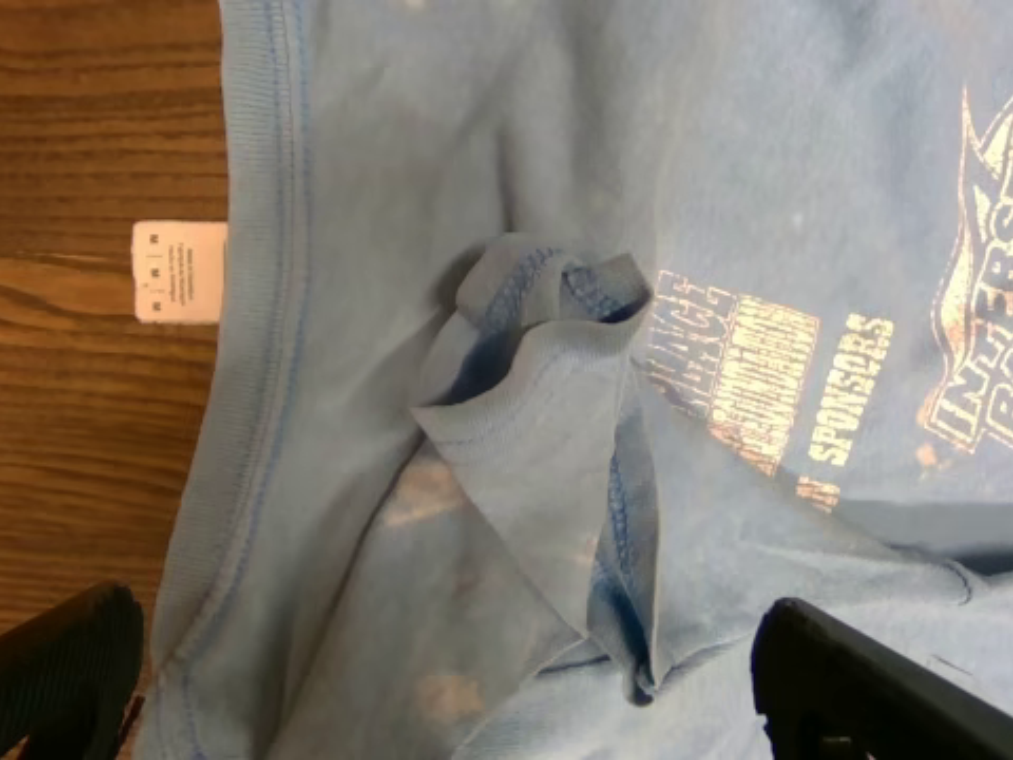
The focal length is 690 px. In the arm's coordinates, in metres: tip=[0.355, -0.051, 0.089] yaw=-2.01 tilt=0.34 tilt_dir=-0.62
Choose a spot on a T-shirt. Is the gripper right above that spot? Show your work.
T-shirt: at (701, 402)
Where the gripper would land: (429, 466)
Gap right in the image: about 0.076 m
Gap up in the image: about 0.017 m
Image right, in the arm's axes = (cos(yaw), sin(yaw)) = (cos(-2.01), sin(-2.01)) = (-0.425, -0.905)
Image up, in the arm's axes = (-sin(yaw), cos(yaw)) = (0.905, -0.425)
Move = gap right * image right + gap up * image up = 0.076 * (-0.425, -0.905) + 0.017 * (0.905, -0.425) = (-0.017, -0.076) m
Goal = tip + move = (0.355, -0.051) + (-0.017, -0.076) = (0.338, -0.127) m
Length of the move = sqrt((-0.017)^2 + (-0.076)^2) = 0.078 m
Lined up (within 0.02 m)? 0.078 >= 0.02, so no
